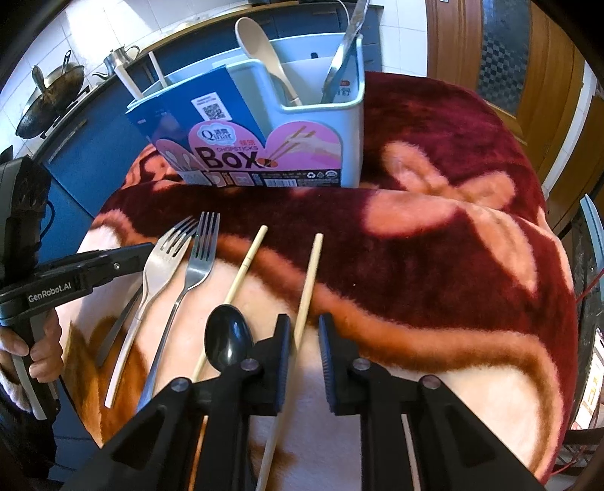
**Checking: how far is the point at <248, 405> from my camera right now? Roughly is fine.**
7 centimeters

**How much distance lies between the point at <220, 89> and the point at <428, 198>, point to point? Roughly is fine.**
15 centimeters

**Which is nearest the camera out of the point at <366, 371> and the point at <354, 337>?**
The point at <366, 371>

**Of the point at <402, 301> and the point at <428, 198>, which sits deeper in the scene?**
The point at <428, 198>

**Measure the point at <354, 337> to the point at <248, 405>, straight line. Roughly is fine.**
7 centimeters

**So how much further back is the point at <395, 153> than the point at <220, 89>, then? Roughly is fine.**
9 centimeters

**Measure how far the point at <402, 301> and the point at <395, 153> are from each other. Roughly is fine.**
14 centimeters

